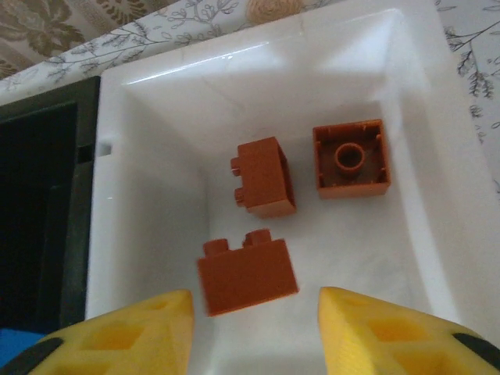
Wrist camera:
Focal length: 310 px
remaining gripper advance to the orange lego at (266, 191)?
Along where the gripper points, the separation between its tips and the orange lego at (266, 191) is 0.055 metres.
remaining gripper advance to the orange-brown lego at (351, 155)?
Along where the gripper points, the separation between its tips and the orange-brown lego at (351, 155) is 0.066 metres.
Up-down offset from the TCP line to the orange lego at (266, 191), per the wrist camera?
For the arm to point straight at the orange lego at (266, 191), its up/down shift in the gripper's own frame is 0.012 metres up.
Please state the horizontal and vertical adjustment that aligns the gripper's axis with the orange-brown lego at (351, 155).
You point straight at the orange-brown lego at (351, 155) after moving 0.046 metres right and 0.024 metres up.
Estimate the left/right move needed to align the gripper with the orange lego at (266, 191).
Laterally, the orange lego at (266, 191) lies away from the gripper tips by 0.006 metres right.
